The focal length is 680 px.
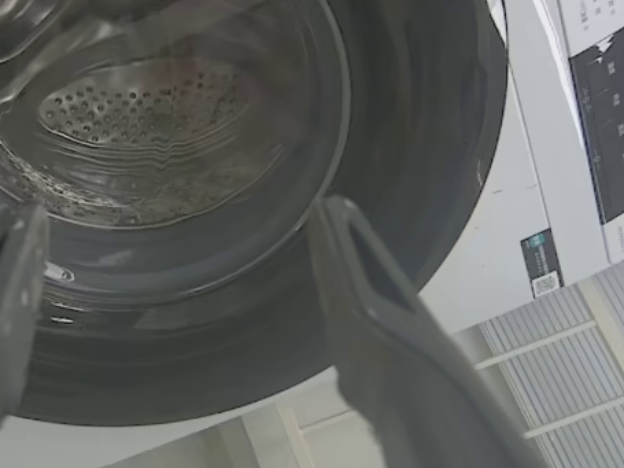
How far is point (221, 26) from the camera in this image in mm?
454

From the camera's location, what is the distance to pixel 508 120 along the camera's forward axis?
507mm

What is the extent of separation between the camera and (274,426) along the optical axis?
7.048 ft

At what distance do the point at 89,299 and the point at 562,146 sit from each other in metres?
0.379

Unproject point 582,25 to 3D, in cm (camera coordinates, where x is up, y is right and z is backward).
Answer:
(14.3, 18.2, -48.6)

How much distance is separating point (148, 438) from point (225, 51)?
35.9 centimetres

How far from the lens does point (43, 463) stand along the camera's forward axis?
60.8cm

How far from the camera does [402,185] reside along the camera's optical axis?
0.478m

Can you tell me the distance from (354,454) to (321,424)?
12.7 cm

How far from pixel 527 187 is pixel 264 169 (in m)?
0.199

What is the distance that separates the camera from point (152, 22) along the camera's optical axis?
1.478 ft

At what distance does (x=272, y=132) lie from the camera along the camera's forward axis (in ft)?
1.651

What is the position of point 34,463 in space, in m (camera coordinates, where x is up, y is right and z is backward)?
(-0.214, -0.256, -0.607)

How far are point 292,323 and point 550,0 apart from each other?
288mm

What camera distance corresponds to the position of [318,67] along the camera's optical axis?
0.458m

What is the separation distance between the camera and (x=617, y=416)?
2260mm

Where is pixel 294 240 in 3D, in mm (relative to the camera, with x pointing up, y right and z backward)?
(-5, -15, -517)
